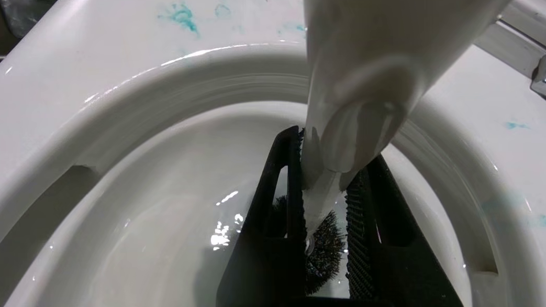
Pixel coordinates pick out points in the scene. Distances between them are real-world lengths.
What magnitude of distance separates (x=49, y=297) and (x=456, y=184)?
0.911 ft

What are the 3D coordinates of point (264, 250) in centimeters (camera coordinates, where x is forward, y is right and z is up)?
(7.9, -0.2, -2.3)

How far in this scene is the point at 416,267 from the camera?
0.073 metres

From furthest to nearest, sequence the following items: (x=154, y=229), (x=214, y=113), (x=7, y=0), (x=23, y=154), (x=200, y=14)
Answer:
1. (x=7, y=0)
2. (x=154, y=229)
3. (x=214, y=113)
4. (x=200, y=14)
5. (x=23, y=154)

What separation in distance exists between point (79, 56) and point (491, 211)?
0.255m

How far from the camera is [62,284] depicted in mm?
230

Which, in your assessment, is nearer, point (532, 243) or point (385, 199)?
point (385, 199)

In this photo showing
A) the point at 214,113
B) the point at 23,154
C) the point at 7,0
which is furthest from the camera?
the point at 7,0

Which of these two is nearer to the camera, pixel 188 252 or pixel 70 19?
pixel 70 19

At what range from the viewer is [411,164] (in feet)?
0.816

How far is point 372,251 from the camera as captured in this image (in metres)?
0.078

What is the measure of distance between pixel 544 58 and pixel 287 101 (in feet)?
0.525

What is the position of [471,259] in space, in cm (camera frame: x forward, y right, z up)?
(23.1, 14.1, -7.6)

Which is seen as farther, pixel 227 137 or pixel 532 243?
pixel 227 137

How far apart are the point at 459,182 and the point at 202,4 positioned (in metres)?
0.196

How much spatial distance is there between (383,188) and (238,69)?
0.456 ft

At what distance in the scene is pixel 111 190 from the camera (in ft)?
0.775

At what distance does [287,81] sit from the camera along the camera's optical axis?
0.224 meters

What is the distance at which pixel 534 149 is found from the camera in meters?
0.191

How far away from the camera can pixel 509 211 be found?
0.187 meters

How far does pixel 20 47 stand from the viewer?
0.185 m

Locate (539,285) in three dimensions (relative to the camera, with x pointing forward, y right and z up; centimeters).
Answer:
(17.6, 14.7, -7.3)

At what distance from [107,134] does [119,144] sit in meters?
0.017
